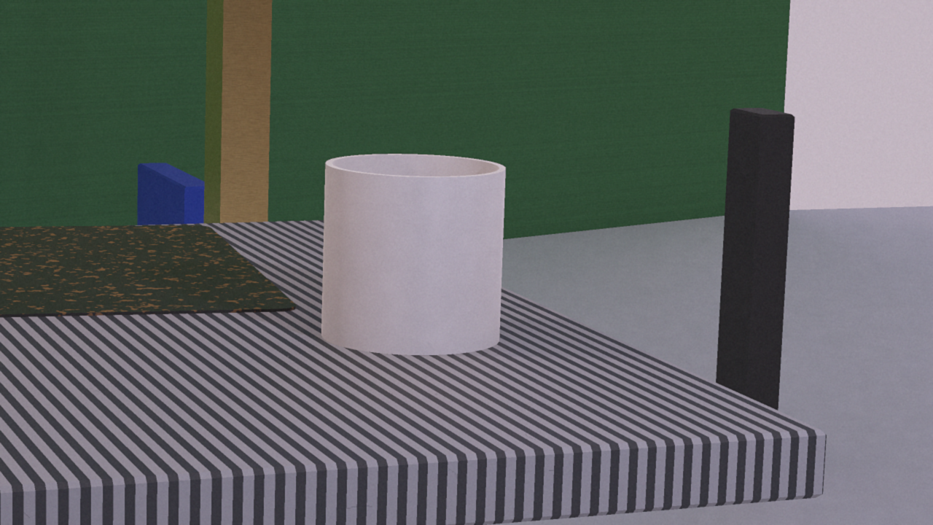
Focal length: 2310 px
1. Could you figure out which of pixel (343, 147) and the mug at (412, 254) is farther away?
A) pixel (343, 147) B) the mug at (412, 254)
A)
2. depth of pixel (474, 217)
A) 0.159 m B) 0.560 m C) 1.051 m D) 0.298 m
C)
3. What's the depth of pixel (508, 281) in this frame?
A) 5.273 m B) 17.325 m C) 9.558 m D) 2.909 m
A)
4. Which one's further back, pixel (469, 243) or pixel (530, 268)?
A) pixel (469, 243) B) pixel (530, 268)
B)
